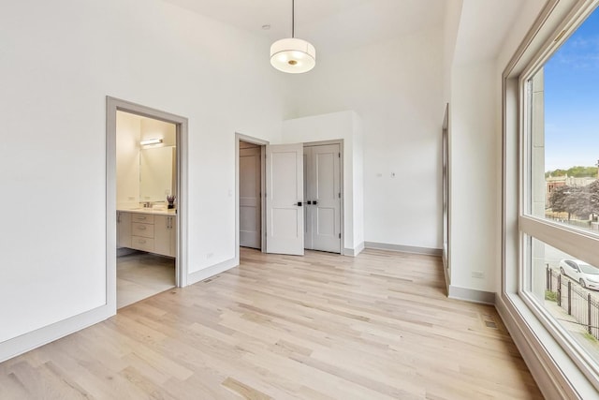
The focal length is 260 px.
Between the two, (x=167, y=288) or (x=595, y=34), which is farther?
(x=167, y=288)

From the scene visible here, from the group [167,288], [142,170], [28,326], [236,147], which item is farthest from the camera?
[142,170]

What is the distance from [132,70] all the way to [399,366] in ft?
12.5

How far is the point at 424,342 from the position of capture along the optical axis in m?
2.17

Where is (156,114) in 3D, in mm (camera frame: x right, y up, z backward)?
(-1711, 1021, -3115)

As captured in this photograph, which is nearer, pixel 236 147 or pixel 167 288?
pixel 167 288

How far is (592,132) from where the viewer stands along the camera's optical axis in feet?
4.67

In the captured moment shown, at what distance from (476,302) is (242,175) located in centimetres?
462

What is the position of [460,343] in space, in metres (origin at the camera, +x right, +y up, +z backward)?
(1.34, -1.19, -2.16)

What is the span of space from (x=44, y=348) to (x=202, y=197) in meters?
2.16

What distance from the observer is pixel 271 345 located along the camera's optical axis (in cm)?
214

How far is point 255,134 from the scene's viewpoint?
15.6ft

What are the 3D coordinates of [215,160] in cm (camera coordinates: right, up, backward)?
(-127, 59, -393)

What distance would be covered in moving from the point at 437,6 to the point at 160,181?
5.70 meters

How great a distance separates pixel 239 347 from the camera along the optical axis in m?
2.12

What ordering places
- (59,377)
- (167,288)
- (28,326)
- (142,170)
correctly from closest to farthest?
(59,377) → (28,326) → (167,288) → (142,170)

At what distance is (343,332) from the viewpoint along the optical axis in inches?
91.9

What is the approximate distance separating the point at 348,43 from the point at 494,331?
5.33 metres

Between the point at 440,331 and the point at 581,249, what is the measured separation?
1.32m

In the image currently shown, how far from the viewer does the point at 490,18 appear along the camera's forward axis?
214cm

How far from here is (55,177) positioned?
2.26 metres

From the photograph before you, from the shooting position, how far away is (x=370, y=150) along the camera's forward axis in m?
5.45

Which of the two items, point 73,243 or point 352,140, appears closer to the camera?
point 73,243
